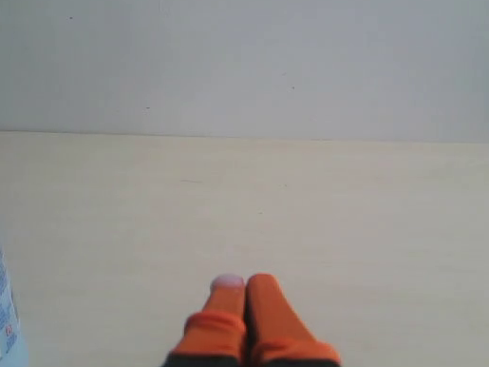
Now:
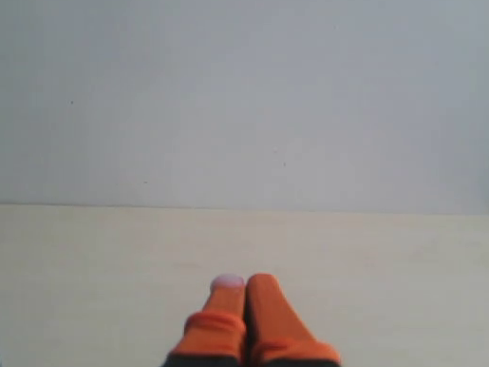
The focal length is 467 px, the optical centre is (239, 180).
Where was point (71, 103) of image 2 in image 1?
[70, 17]
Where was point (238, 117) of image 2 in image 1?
[244, 33]
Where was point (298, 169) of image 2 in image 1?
[306, 93]
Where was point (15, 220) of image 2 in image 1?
[13, 144]
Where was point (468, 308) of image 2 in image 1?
[486, 219]
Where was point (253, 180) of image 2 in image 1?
[259, 105]
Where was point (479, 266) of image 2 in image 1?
out of view
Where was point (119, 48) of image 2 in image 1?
out of view
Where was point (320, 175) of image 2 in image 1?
[329, 100]
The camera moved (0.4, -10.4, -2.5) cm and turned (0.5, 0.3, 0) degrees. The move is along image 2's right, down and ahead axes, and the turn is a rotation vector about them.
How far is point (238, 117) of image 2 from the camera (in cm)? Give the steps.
Match in image 1: (244, 33)
Lens distortion: small
Corrected for the turn = (244, 33) rotated by (-0.5, -0.3, 0) degrees = (242, 37)
Parallax in y = 37 - 117 = -80 px
Pixels from centre = 37 - 180 = -143 px
Depth = (focal length · move down - pixels from centre · move ahead) / parallax = (467 · (-10.4) - (-143) · (-2.5)) / (-80) = (-4856.8 - 357.5) / (-80) = -5214.3 / (-80) = 65.2 cm
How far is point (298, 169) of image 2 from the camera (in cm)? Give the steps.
Match in image 1: (306, 93)
Lens distortion: small
Corrected for the turn = (306, 93) rotated by (-0.5, -0.3, 0) degrees = (303, 97)
Parallax in y = 97 - 169 = -72 px
Pixels from centre = 97 - 180 = -83 px
Depth = (focal length · move down - pixels from centre · move ahead) / parallax = (467 · (-10.4) - (-83) · (-2.5)) / (-72) = (-4856.8 - 207.5) / (-72) = -5064.3 / (-72) = 70.3 cm
